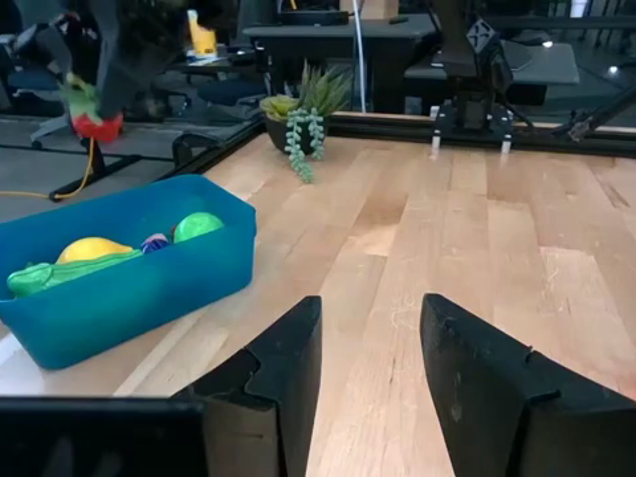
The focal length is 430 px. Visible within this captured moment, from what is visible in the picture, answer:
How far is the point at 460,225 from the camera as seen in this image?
1.480 ft

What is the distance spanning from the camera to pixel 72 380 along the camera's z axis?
28.4cm

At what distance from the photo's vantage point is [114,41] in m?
0.285

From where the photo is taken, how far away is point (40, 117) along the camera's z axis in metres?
3.858

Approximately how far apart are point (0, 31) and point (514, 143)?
4403 mm

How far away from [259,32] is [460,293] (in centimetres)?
95.9

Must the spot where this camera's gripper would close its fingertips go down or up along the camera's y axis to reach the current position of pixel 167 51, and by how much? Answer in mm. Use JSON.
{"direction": "up", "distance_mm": 156}

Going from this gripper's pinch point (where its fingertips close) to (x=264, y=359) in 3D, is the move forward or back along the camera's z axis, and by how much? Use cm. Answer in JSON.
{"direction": "back", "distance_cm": 3.8}

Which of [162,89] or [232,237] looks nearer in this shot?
[232,237]

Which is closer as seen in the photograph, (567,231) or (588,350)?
(588,350)

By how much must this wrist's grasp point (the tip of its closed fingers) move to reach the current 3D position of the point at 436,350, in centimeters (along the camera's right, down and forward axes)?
(1.2, 0.4, -1.9)

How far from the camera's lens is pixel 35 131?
349.0cm

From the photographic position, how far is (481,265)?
0.384 m

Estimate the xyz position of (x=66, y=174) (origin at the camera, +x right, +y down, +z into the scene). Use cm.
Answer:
(-167.7, -42.9, 289.5)

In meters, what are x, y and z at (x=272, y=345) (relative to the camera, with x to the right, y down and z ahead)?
(-0.008, 0.019, 0.076)

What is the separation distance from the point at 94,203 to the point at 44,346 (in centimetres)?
14.0

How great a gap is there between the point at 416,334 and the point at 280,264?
14.6cm

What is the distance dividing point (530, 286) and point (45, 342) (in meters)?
0.364

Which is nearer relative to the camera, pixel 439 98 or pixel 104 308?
pixel 104 308

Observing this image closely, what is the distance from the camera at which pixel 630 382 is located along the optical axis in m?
0.263

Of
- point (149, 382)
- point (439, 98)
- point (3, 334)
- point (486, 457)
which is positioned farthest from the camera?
point (439, 98)

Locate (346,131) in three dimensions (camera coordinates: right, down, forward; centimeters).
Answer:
(5.0, -18.4, 74.2)

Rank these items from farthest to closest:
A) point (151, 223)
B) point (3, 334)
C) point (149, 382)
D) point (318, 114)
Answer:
point (318, 114) > point (151, 223) > point (3, 334) > point (149, 382)

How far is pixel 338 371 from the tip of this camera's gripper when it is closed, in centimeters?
18.4

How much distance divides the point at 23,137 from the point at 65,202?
161.5 cm

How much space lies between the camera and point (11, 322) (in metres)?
0.267

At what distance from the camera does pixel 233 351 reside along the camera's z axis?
0.300 meters
